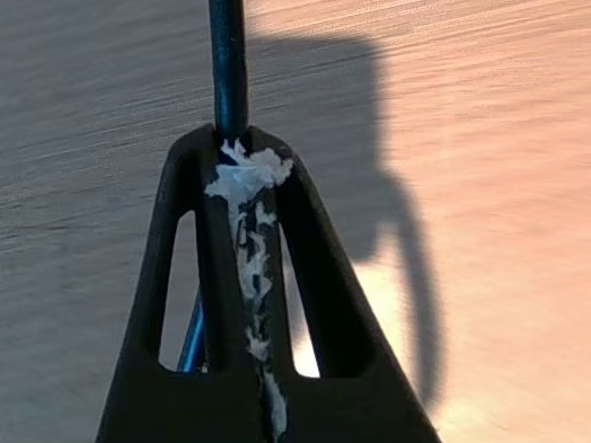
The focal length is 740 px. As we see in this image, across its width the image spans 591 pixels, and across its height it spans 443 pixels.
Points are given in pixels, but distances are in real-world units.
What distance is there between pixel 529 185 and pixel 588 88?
31 mm

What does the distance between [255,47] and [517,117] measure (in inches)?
2.87

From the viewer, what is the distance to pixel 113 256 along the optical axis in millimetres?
190

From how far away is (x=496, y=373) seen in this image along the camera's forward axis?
21.4cm

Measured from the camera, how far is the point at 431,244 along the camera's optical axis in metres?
0.206

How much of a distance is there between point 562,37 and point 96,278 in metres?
0.140

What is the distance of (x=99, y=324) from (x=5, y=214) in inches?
1.52

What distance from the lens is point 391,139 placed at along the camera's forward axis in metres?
0.202

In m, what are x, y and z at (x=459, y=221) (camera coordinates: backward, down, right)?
(-0.207, 0.000, 0.042)

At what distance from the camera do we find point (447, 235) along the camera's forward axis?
20.7 cm

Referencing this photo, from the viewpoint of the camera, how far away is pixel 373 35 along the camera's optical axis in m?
0.199

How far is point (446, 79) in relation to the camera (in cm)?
20.4

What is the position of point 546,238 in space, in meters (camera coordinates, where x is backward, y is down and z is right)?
(-0.212, 0.004, 0.066)

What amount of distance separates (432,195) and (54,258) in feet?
0.336

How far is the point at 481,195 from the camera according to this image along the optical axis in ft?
0.683

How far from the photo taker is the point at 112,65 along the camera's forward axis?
0.186m

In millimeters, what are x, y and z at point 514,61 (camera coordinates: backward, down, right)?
(-207, -43, 57)

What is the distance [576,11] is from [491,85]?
30mm
